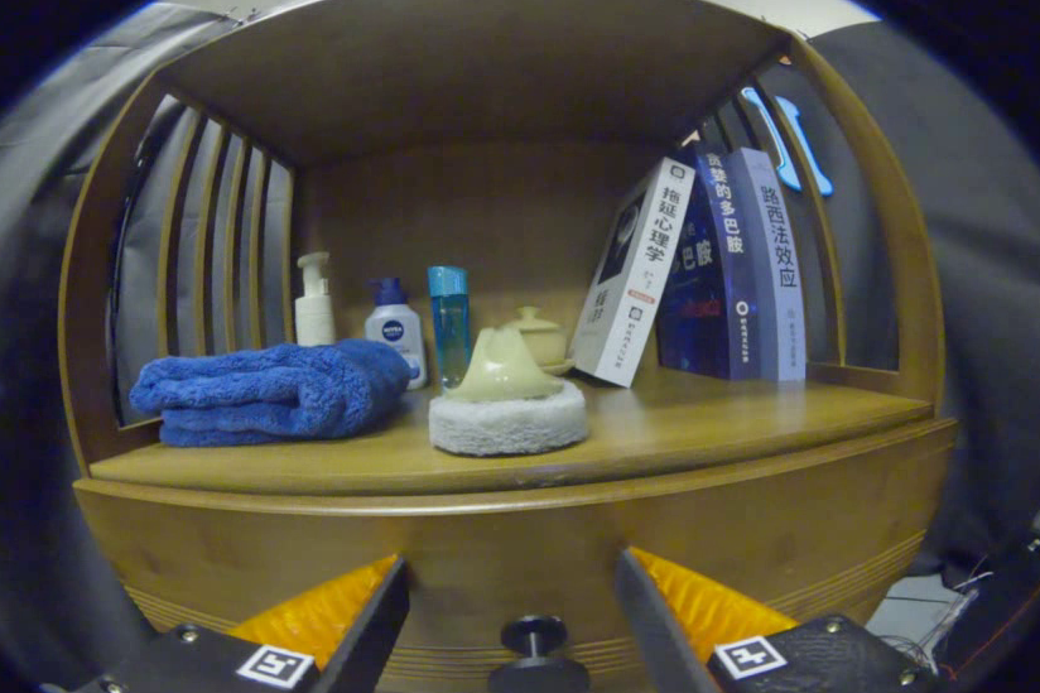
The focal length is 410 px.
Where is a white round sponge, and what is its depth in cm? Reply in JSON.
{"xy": [529, 424], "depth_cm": 16.7}
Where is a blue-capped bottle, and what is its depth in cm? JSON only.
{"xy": [449, 285], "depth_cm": 39.1}
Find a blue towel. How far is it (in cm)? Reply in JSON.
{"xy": [282, 393], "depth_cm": 19.7}
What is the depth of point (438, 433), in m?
0.177
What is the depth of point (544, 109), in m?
0.357
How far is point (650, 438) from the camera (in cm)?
17.4
